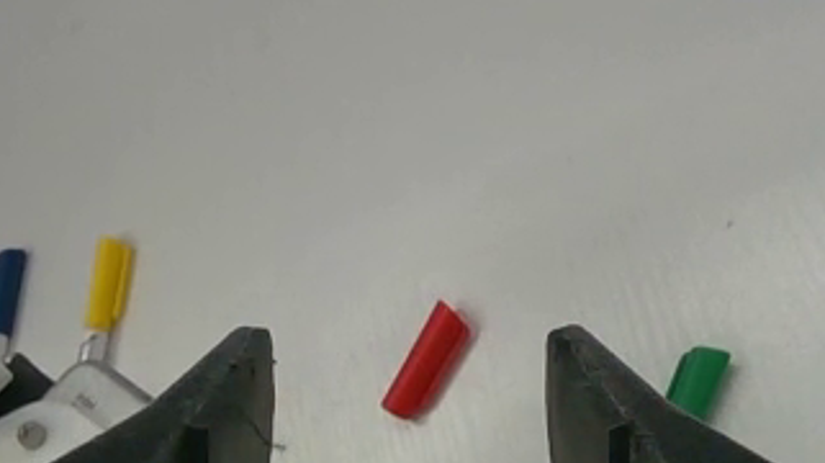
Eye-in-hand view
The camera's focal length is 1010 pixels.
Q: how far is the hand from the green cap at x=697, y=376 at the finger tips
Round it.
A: The gap is 17 centimetres.
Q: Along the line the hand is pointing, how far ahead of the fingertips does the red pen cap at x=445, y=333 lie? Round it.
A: The red pen cap at x=445, y=333 is 11 centimetres ahead.
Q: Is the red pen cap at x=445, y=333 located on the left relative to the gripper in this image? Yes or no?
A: no
